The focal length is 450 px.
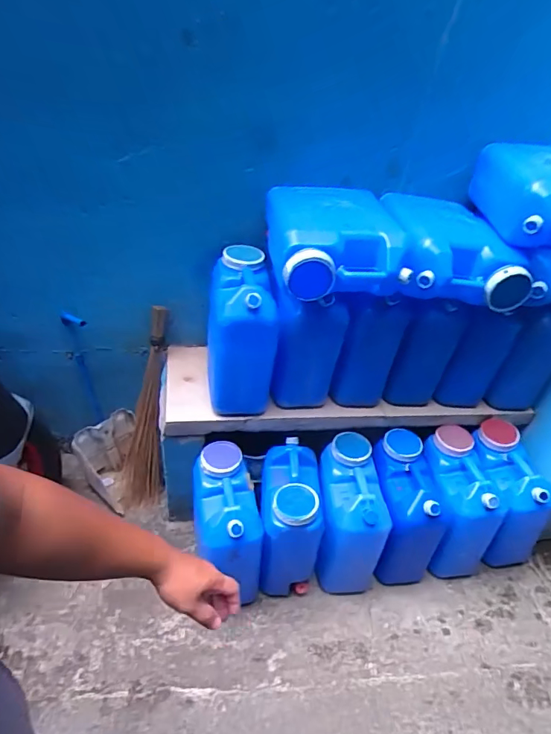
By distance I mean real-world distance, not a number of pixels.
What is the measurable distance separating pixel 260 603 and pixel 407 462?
640 millimetres

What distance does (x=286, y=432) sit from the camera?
1.423 meters

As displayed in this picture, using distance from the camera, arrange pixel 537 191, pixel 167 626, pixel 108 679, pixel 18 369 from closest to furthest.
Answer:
pixel 537 191 → pixel 108 679 → pixel 167 626 → pixel 18 369

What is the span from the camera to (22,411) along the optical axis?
1.380 m

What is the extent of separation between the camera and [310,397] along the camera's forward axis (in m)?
1.378

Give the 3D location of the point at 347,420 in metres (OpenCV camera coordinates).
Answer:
(0.231, 0.173, 1.448)

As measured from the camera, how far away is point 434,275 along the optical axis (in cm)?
111.9

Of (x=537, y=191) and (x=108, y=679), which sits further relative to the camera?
(x=108, y=679)

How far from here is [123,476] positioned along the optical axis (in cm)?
168.1

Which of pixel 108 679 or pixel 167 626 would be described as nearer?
pixel 108 679

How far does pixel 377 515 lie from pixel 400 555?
294 millimetres

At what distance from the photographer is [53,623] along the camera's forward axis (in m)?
1.311

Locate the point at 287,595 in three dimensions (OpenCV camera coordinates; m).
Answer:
(0.039, 0.728, 1.432)

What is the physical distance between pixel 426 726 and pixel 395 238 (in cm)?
127.1

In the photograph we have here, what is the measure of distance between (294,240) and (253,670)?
1167mm

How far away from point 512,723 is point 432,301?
115.0cm

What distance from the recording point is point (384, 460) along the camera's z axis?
143.4 cm

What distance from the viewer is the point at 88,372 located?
5.255ft

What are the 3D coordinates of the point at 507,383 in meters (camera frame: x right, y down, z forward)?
(0.781, 0.056, 1.518)

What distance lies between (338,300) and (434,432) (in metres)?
0.630

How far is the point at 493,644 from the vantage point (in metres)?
1.364

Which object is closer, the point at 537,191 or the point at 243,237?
the point at 537,191

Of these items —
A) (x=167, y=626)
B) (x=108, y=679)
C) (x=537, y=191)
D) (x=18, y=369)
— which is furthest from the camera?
(x=18, y=369)
